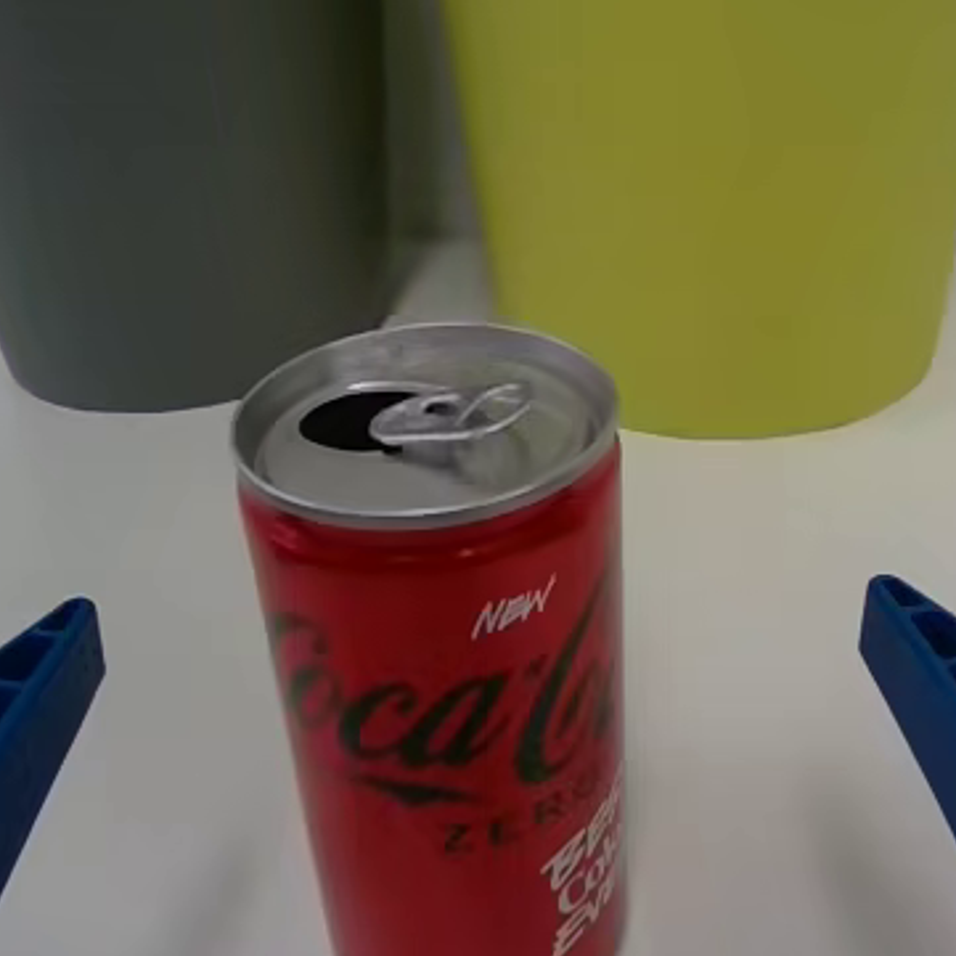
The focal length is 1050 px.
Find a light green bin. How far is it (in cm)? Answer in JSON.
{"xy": [753, 1], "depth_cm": 25.9}
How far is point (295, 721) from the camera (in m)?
0.14
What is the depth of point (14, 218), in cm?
33.8
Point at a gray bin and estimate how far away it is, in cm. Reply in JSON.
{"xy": [146, 1], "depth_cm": 30.5}
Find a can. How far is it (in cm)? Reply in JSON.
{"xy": [438, 689], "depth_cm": 12.4}
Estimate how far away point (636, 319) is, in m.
0.31
